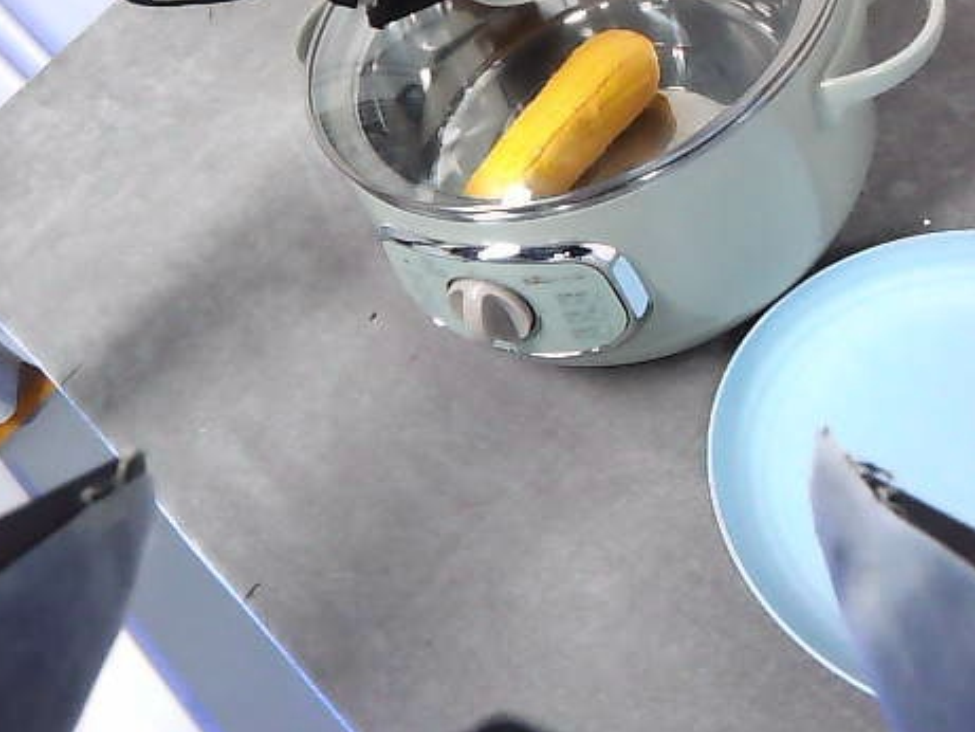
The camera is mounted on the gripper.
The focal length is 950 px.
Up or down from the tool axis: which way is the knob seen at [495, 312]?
down
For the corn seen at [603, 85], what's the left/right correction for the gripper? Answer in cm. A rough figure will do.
right: 5 centimetres
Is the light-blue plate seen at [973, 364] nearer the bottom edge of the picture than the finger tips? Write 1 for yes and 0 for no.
0
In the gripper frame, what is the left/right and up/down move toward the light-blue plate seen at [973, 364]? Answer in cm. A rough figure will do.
right: 20 centimetres, down: 10 centimetres
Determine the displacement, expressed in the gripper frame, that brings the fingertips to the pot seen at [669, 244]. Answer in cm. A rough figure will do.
right: 7 centimetres, down: 5 centimetres, forward: 24 centimetres
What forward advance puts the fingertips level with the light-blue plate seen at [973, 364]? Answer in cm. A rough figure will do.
approximately 24 centimetres
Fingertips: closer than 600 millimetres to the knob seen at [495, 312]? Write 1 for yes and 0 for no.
1
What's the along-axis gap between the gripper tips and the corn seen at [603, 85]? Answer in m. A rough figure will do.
approximately 0.34 metres
